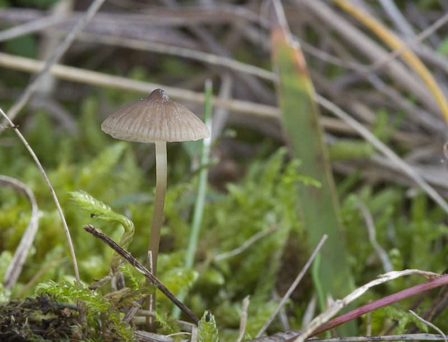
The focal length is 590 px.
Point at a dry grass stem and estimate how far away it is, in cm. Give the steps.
Pixel: (292, 287)
Edge pixels: (257, 337), (327, 236)
Apparent size = sqrt((327 - 257)**2 + (337 - 236)**2) = 123 px
Physical size ~ 1.8 cm
Depth = focal length * physical size / apparent size = 590 * 1.8 / 123 = 8.6 cm
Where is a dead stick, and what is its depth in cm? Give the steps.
Pixel: (140, 269)
Edge pixels: (86, 224), (198, 320)
Apparent size = sqrt((198 - 86)**2 + (320 - 224)**2) = 148 px
Physical size ~ 1.9 cm
Depth = focal length * physical size / apparent size = 590 * 1.9 / 148 = 7.6 cm
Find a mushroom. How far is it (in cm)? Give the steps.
Pixel: (157, 131)
Edge pixels: (155, 91), (155, 274)
Apparent size = 274 - 91 = 183 px
Physical size ~ 2.4 cm
Depth = focal length * physical size / apparent size = 590 * 2.4 / 183 = 7.7 cm
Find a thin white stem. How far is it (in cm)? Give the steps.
Pixel: (157, 215)
Edge pixels: (148, 323), (163, 141)
Apparent size = sqrt((163 - 148)**2 + (323 - 141)**2) = 183 px
Physical size ~ 2.5 cm
Depth = focal length * physical size / apparent size = 590 * 2.5 / 183 = 8.1 cm
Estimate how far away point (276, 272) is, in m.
0.113
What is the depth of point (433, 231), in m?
0.118
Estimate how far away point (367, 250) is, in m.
0.115
